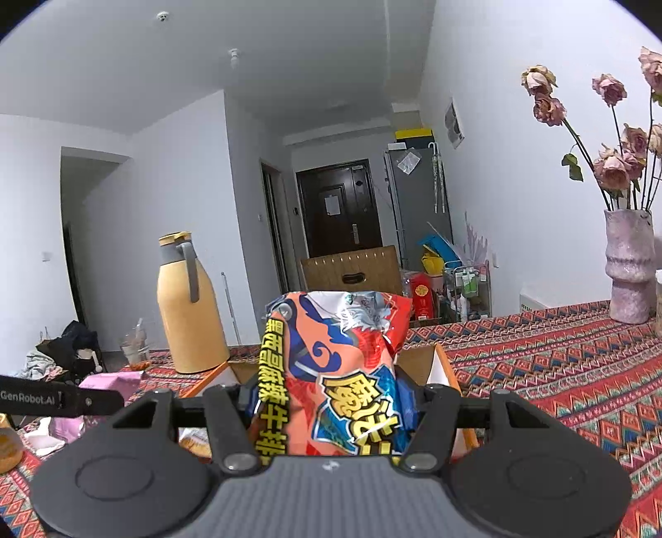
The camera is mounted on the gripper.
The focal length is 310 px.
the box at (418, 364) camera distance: 41 centimetres.
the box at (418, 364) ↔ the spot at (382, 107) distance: 406 centimetres.
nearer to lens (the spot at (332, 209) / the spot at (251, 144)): The spot at (251, 144).
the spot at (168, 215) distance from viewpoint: 277 centimetres.
